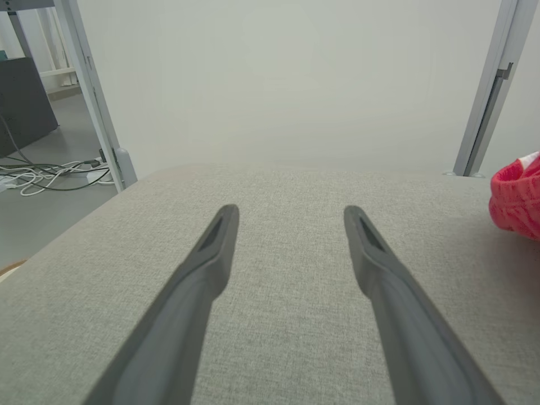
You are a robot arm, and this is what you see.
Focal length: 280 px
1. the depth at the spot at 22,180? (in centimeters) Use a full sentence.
Along the camera's viewing axis, the spot at 22,180 is 124 centimeters out.
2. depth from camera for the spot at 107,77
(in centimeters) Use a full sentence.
The spot at 107,77 is at a depth of 77 centimeters.
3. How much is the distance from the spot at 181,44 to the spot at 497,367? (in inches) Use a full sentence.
A straight line from the spot at 181,44 to the spot at 497,367 would be 31 inches long.
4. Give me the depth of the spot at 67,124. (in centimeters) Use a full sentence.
The spot at 67,124 lies at roughly 189 centimeters from the camera.
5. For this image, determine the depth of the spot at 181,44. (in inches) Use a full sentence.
Seen from the camera, the spot at 181,44 lies at a depth of 26 inches.
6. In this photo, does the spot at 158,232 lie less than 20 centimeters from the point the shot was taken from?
no
